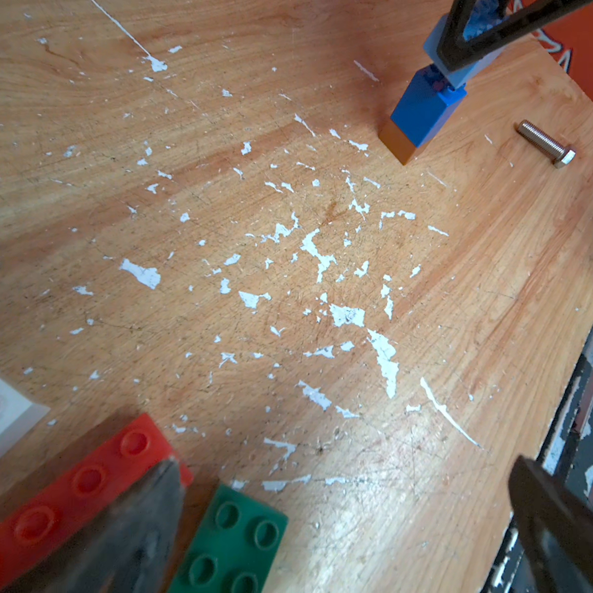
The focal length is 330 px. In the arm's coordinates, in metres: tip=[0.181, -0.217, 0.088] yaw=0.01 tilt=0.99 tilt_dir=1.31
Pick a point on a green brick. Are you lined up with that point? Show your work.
Green brick: pixel (229, 559)
Spot straight below the gripper: (281, 470)
Error right in the image ≈ -0.021 m
Error up in the image ≈ -0.028 m
Image right, in the arm's axes = (cos(yaw), sin(yaw)) = (cos(0.01), sin(0.01)) = (1.000, 0.010)
Image up, in the arm's axes = (-sin(yaw), cos(yaw)) = (-0.010, 1.000)
Move = error right * image right + error up * image up = -0.021 * (1.000, 0.010) + (-0.028) * (-0.010, 1.000) = (-0.021, -0.028) m
Goal = tip + move = (0.181, -0.217) + (-0.021, -0.028) = (0.160, -0.245) m
Distance to move = sqrt((-0.021)^2 + (-0.028)^2) = 0.035 m
Lined up (within 0.02 m)? 0.035 >= 0.02, so no
